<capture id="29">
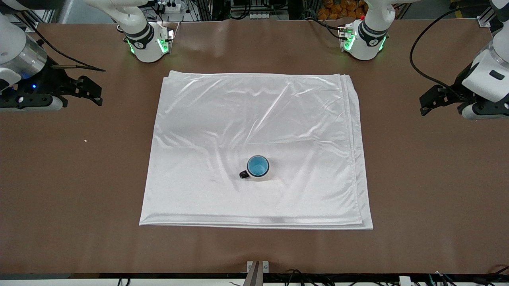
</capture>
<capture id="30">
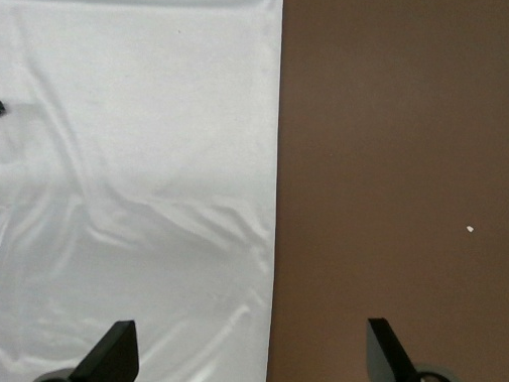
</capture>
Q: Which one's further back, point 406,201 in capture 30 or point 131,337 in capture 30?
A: Checking point 406,201 in capture 30 against point 131,337 in capture 30, the farther from the camera turns out to be point 406,201 in capture 30.
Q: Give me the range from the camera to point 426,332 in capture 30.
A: The distance between the lens and point 426,332 in capture 30 is 0.617 metres.
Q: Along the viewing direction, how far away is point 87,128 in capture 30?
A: The distance between the lens and point 87,128 in capture 30 is 0.596 metres.
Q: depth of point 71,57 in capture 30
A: Point 71,57 in capture 30 appears at a camera distance of 0.580 metres.
